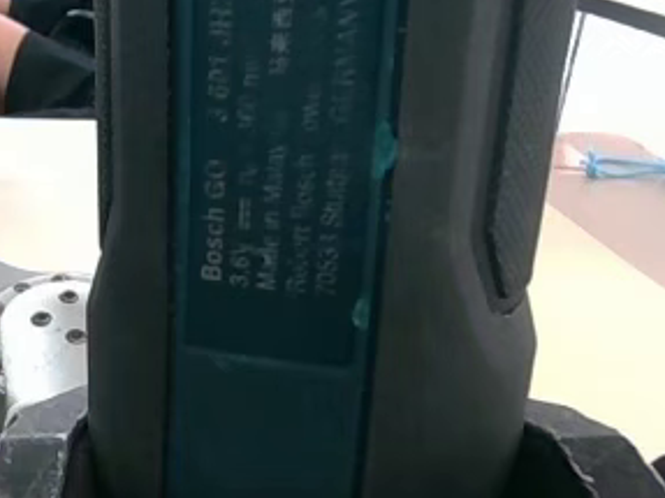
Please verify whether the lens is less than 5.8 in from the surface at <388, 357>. yes
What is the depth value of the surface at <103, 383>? 7.1 cm from the camera.
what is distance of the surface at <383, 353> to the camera Depth: 6.4 cm.
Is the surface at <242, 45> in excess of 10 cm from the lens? no
